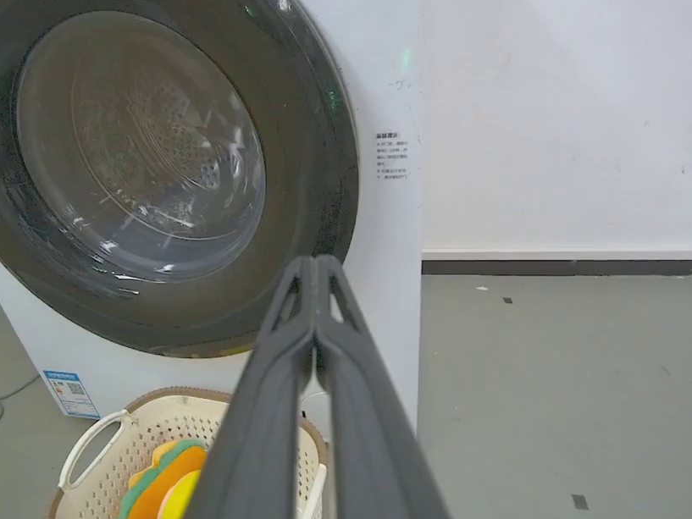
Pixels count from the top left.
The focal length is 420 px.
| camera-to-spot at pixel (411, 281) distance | 47.1 cm |
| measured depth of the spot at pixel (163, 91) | 43.4 cm |
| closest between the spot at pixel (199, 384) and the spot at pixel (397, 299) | the spot at pixel (397, 299) |
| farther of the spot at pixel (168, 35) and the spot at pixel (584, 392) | the spot at pixel (584, 392) |
